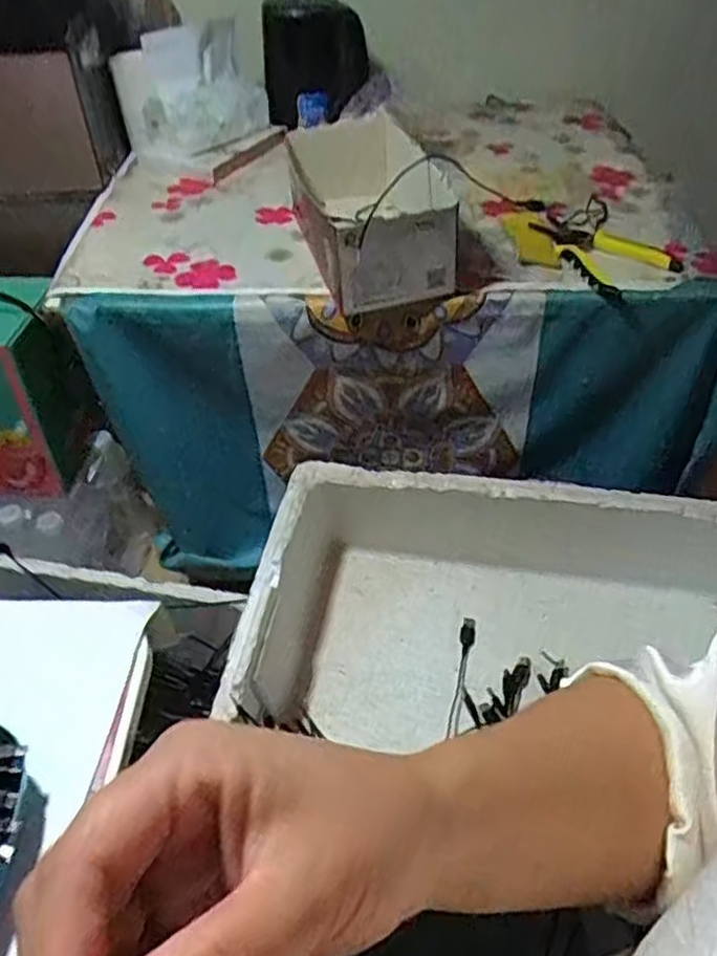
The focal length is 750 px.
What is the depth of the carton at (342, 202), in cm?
81.3
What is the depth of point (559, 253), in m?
0.814
